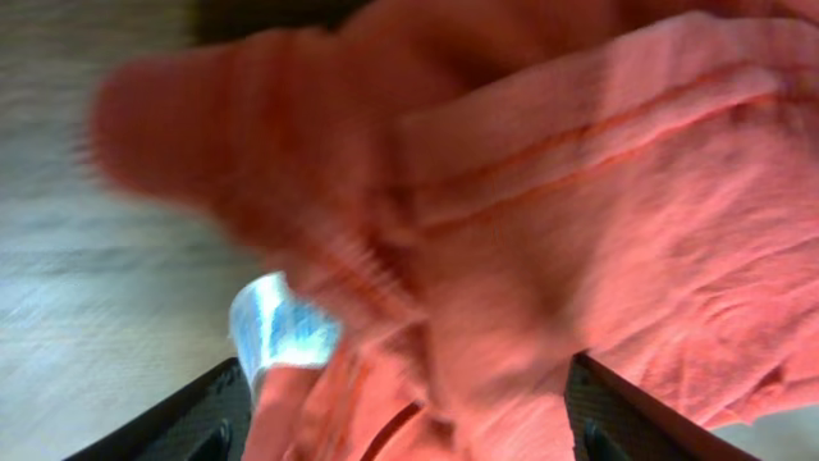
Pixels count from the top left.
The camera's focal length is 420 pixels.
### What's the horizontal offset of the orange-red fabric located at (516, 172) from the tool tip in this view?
Right 1.5 cm

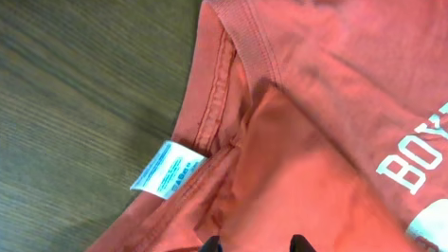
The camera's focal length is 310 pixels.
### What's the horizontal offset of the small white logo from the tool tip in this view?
Right 14.2 cm

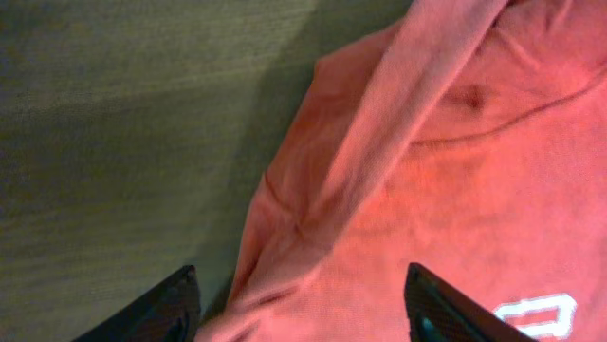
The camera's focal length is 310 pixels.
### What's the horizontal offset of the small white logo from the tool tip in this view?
Right 12.5 cm

